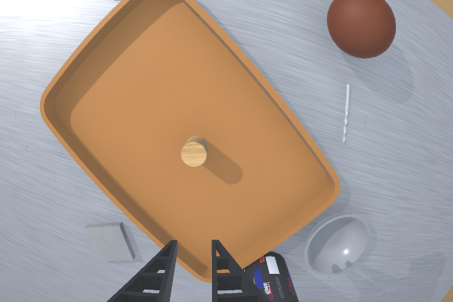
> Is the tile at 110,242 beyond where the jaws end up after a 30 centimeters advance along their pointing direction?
No.
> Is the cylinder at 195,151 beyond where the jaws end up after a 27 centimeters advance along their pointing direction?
No.
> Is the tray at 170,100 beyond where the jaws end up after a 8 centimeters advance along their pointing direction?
Yes.
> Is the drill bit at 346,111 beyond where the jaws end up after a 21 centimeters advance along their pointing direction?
No.
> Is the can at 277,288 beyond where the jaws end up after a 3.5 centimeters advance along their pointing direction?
Yes.
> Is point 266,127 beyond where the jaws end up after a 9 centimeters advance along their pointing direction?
Yes.
